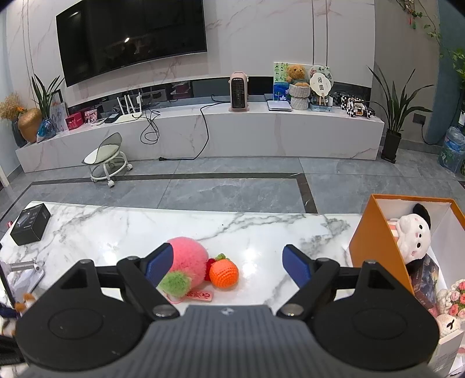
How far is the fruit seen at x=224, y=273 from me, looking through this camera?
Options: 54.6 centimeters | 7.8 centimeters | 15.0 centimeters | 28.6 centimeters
28.6 centimeters
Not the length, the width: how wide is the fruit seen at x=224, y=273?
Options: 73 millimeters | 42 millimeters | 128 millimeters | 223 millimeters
42 millimeters
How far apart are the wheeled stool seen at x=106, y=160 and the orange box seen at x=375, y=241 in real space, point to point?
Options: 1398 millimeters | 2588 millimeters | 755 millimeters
1398 millimeters
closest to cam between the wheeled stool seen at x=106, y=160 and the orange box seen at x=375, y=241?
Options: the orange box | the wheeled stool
the orange box
